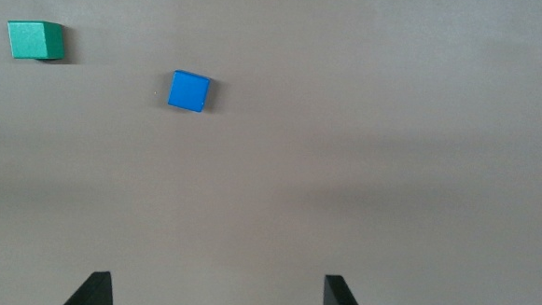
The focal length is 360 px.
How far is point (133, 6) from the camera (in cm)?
52.3
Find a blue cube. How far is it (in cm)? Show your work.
Position in the image: (189, 91)
Endpoints: (170, 86), (207, 96)
Size in the image = √((207 - 170)² + (96 - 86)²) = 38 px
Physical size ≈ 5.3 cm
Depth = focal length · physical size / size in the image = 360 · 5.3 / 38 = 50.2 cm
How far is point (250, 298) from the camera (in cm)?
63.6
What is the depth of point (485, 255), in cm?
63.0
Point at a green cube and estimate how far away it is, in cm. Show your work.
Position in the image: (35, 40)
Endpoints: (36, 20), (36, 59)
Size in the image = 59 - 20 = 39 px
Physical size ≈ 5.0 cm
Depth = focal length · physical size / size in the image = 360 · 5.0 / 39 = 46.2 cm
